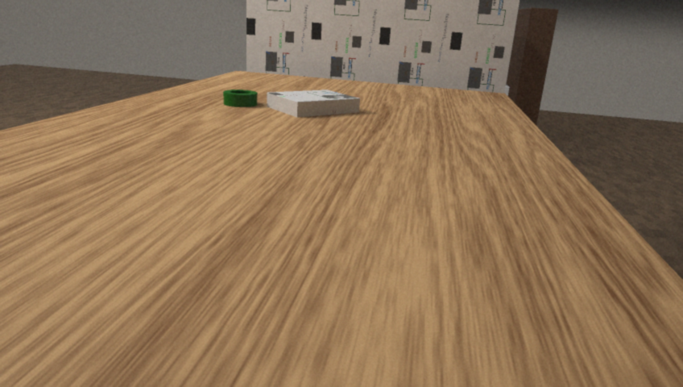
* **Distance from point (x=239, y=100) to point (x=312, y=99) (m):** 0.114
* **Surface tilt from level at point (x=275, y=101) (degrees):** 90
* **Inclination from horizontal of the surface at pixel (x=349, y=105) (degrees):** 90
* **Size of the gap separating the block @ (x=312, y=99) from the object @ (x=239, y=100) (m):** 0.016
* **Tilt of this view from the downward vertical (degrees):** 71
